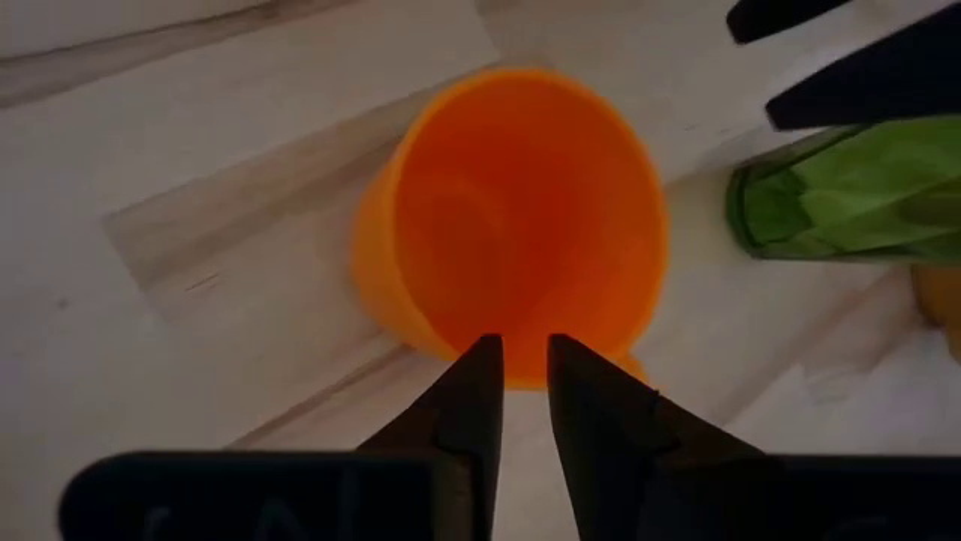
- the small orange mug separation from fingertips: 10.6 cm
